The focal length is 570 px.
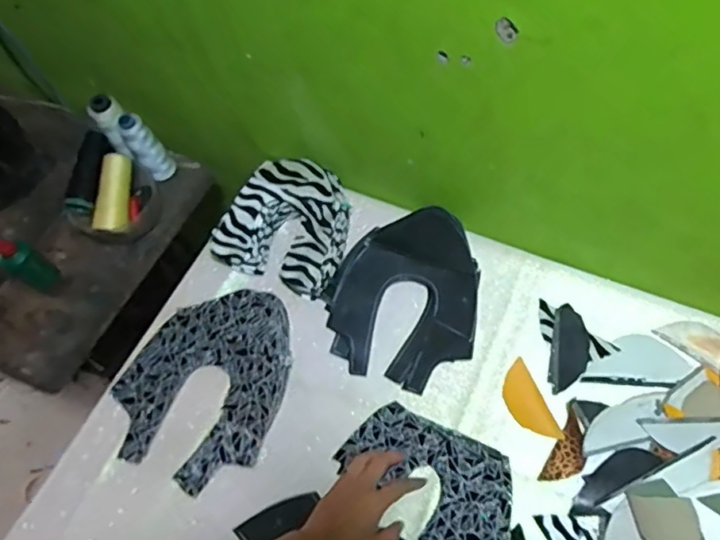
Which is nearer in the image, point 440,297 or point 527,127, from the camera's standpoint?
point 527,127

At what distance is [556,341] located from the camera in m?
0.69

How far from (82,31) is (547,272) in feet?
2.43

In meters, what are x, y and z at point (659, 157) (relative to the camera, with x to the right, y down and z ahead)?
(0.276, -0.104, 0.503)

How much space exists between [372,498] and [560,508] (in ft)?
0.69

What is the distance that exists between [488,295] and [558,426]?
0.18 metres

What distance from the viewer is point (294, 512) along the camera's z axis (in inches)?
25.38

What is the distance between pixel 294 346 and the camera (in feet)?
2.41

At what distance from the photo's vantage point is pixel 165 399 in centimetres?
71.4

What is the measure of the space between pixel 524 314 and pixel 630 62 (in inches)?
13.90

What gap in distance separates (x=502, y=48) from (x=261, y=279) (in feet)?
1.45

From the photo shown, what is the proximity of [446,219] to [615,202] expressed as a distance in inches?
8.92

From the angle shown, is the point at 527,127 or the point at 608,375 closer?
the point at 527,127

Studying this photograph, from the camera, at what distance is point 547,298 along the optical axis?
0.72 metres

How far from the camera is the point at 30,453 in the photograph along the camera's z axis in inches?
57.41

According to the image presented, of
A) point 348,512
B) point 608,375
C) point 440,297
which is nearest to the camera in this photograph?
point 348,512

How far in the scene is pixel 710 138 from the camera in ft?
1.50

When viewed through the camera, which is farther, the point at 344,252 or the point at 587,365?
the point at 344,252

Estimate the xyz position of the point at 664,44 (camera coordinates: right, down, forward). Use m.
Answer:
(0.233, -0.173, 0.420)

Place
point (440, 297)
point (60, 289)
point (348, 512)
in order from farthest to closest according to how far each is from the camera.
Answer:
point (60, 289), point (440, 297), point (348, 512)

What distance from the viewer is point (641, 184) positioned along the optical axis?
0.55 m

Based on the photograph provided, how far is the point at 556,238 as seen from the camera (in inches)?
28.34

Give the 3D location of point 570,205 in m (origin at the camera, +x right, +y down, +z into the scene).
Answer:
(0.246, -0.075, 0.646)
